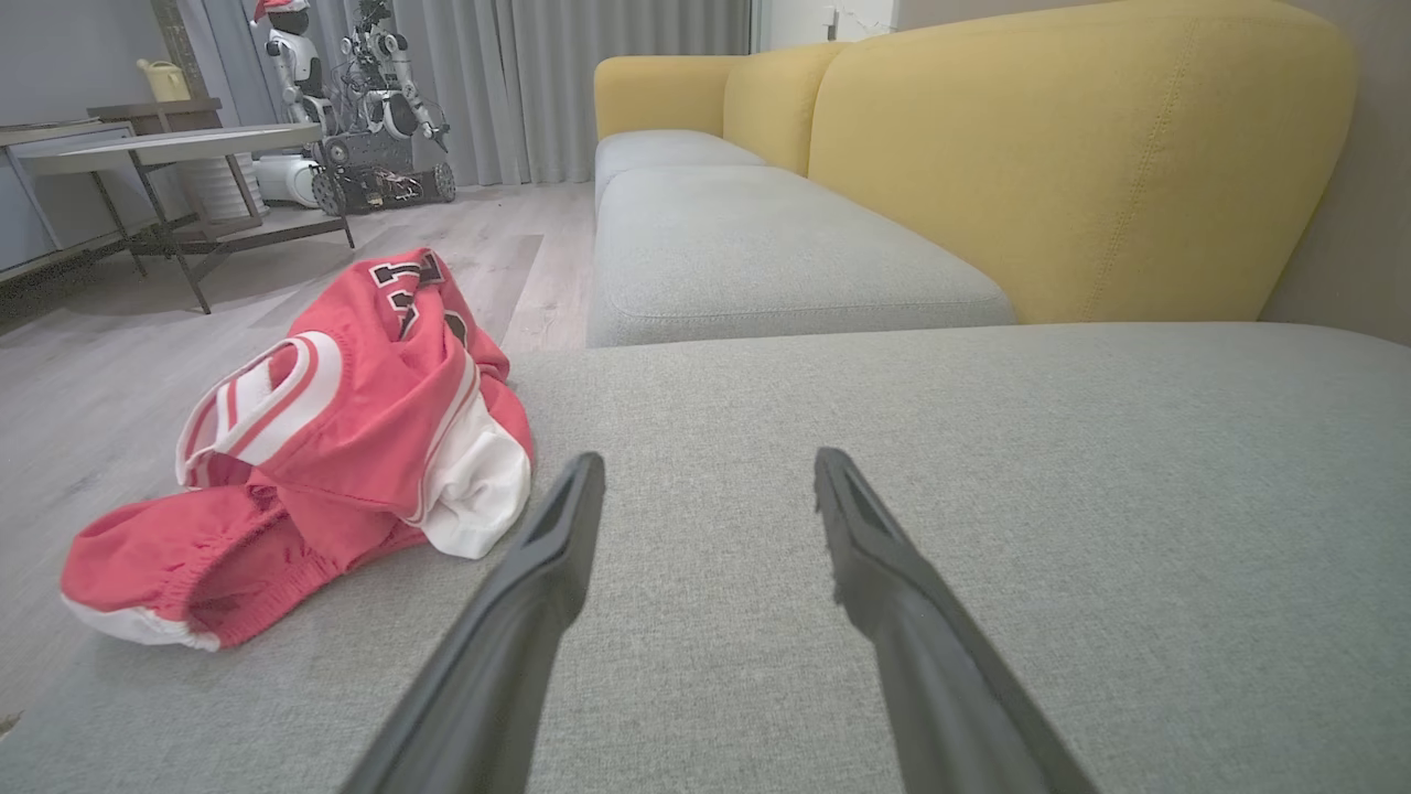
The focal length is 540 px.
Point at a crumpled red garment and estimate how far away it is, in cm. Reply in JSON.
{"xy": [343, 431], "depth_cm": 21.9}
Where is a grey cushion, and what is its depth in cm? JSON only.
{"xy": [1048, 519], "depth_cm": 26.8}
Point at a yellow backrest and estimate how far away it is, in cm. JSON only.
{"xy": [1080, 165], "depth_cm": 64.3}
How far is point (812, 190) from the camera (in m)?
1.192
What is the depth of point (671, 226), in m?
0.862
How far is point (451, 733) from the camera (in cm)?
5.7
